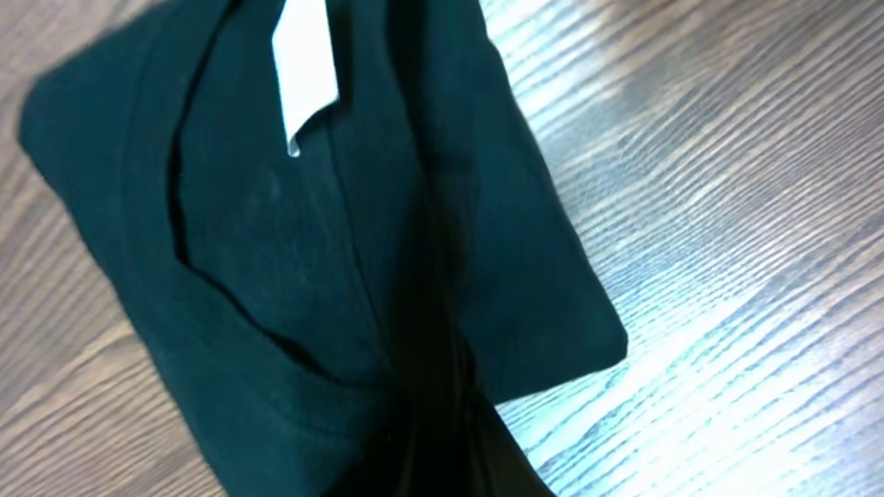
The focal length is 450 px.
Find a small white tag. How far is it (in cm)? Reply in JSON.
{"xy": [305, 62], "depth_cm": 19.7}
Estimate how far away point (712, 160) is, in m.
0.19
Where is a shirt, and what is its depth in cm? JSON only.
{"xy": [318, 249], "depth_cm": 21.1}
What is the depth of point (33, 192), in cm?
22.4
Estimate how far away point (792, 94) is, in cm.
18.6
